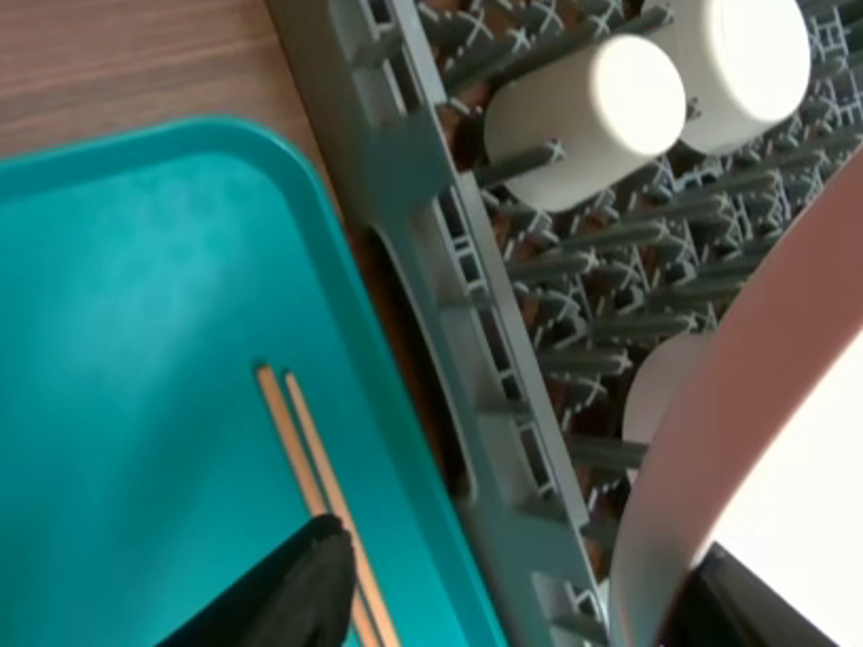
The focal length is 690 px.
In comparison with the grey rack at (711,208), is the teal tray at (72,284) positioned left or right in the photo?

left

Quick one: in the image, is the teal tray at (72,284) right of the thin wooden chopstick at (276,400) or left of it?

left

The teal tray at (72,284) doesn't move. Which direction in the frame, up or down, does the thin wooden chopstick at (276,400) have to travel to reach it?

up

